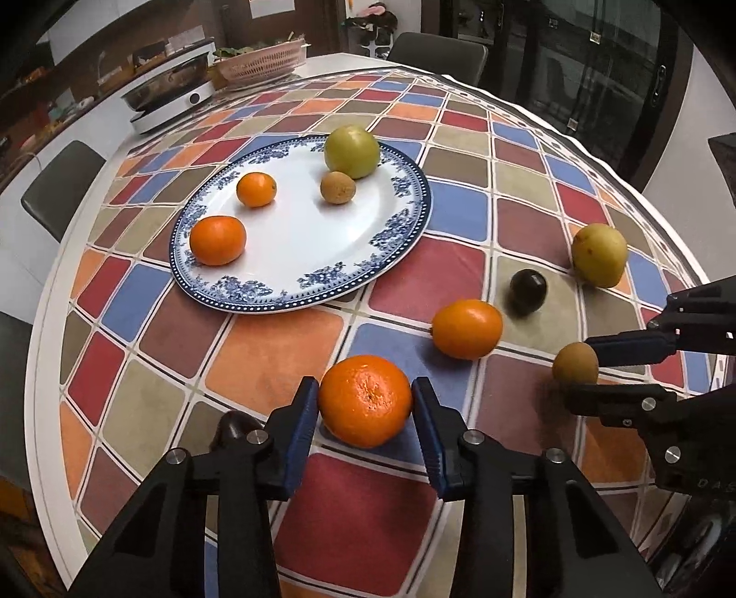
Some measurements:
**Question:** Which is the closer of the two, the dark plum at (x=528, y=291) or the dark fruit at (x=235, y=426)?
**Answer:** the dark fruit

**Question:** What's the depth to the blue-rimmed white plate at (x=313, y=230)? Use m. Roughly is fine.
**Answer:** about 0.20m

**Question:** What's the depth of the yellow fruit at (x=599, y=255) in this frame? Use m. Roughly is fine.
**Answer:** about 0.14m

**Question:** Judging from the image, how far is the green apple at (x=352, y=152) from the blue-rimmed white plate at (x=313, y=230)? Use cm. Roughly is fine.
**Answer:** about 7cm

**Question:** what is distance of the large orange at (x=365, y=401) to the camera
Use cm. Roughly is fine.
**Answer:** about 10cm

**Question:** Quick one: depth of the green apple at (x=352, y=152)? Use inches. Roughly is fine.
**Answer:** about 8in

